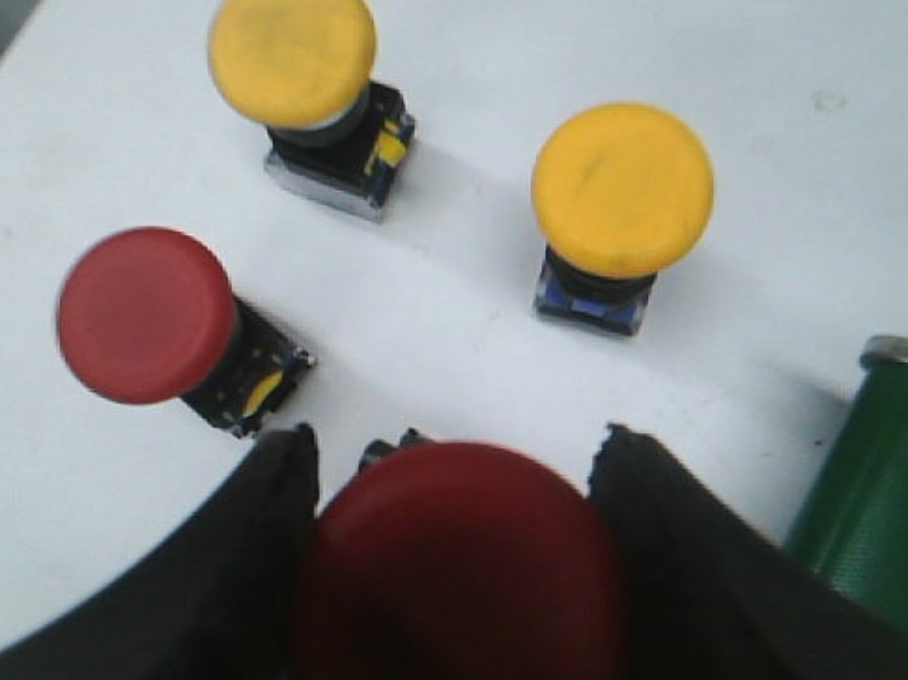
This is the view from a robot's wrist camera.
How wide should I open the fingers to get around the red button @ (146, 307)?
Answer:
Something like 4 cm.
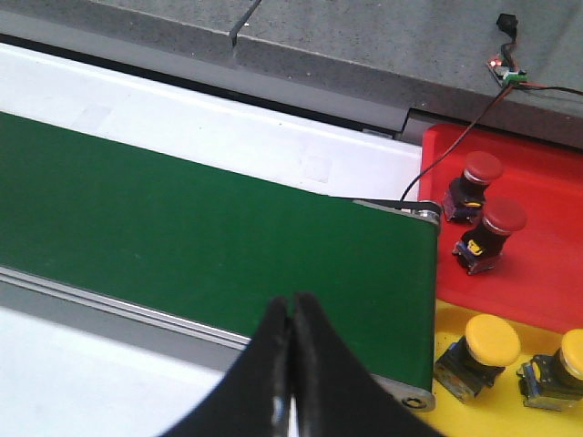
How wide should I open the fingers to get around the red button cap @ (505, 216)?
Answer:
Something like 4 cm.
